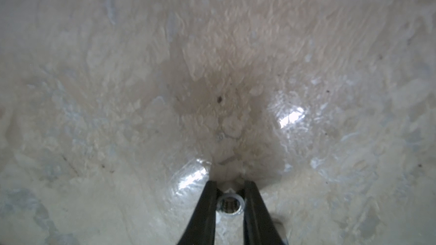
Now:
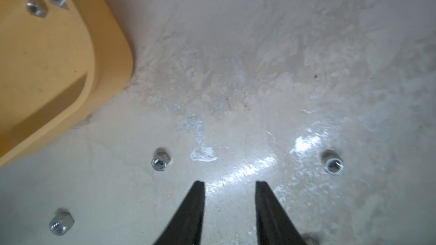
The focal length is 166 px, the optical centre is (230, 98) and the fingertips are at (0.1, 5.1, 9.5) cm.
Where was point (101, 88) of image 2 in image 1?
out of view
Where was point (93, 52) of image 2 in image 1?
out of view
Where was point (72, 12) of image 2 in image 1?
out of view
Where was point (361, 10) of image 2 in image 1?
out of view
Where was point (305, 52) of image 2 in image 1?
[189, 50]
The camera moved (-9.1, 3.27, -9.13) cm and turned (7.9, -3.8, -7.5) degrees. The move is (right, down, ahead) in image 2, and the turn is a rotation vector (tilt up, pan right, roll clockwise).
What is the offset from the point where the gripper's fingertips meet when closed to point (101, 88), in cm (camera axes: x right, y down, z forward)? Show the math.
In image 1: out of view, so can't triangulate
Depth by eye ~ 15.0 cm
Right of the camera = (x - centre x) * depth / focal length = (101 - 230) * 15.0 / 166 = -11.7 cm
Down from the camera = (y - centre y) * depth / focal length = (88 - 98) * 15.0 / 166 = -0.9 cm
Offset = (right, down, depth) - fingertips = (-11.7, -0.9, 15.0) - (0.1, 5.1, 9.5) = (-11.8, -6.0, 5.5) cm
If I closed now, would that point be between the fingertips? no
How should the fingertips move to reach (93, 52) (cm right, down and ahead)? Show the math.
In image 1: out of view, so can't triangulate
Depth by eye ~ 13.0 cm
Right of the camera ~ -10.8 cm
Down from the camera ~ -3.4 cm
Offset = (right, down, depth) - fingertips = (-10.8, -3.4, 13.0) - (0.1, 5.1, 9.5) = (-10.9, -8.5, 3.5) cm
If I closed now, would that point be between the fingertips? no
